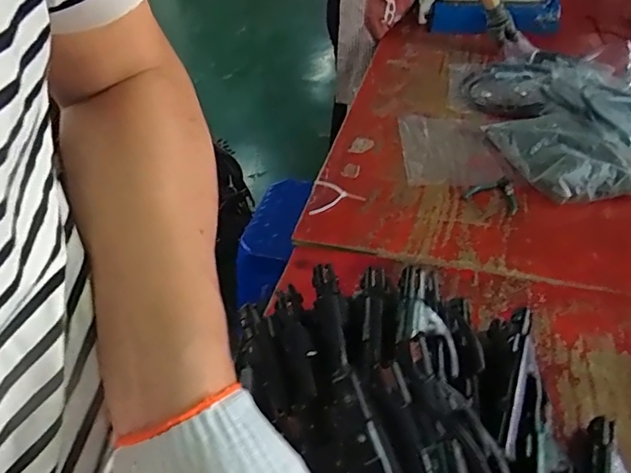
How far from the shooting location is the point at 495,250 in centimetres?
81.5

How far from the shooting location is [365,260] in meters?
0.824

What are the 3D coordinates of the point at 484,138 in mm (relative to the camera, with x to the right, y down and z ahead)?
(367, -213, 1089)

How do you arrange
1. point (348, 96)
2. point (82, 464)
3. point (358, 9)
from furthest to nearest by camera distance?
point (348, 96) > point (358, 9) > point (82, 464)

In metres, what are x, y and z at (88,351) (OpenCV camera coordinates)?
(-0.123, 0.062, 0.287)

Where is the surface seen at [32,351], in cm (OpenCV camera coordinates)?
(-13.1, 5.3, 24.7)

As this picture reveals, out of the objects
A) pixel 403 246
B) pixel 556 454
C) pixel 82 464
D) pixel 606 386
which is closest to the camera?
pixel 82 464

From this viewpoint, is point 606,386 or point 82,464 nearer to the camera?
point 82,464

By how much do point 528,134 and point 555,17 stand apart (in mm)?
724

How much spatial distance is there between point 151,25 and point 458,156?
0.820 meters

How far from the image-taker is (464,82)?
1.245m

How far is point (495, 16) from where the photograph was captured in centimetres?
136.0

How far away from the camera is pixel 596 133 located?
3.282 feet

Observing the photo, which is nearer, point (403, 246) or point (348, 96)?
point (403, 246)

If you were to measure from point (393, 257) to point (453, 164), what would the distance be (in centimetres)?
31.9

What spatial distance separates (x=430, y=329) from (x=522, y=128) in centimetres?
64.9

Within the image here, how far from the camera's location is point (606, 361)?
648 mm

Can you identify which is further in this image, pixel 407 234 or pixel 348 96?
pixel 348 96

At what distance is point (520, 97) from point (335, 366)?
2.862ft

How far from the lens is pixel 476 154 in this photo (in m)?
1.058

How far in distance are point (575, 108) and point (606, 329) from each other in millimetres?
585

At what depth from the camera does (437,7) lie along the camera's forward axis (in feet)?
4.997

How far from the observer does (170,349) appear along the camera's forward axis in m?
0.258
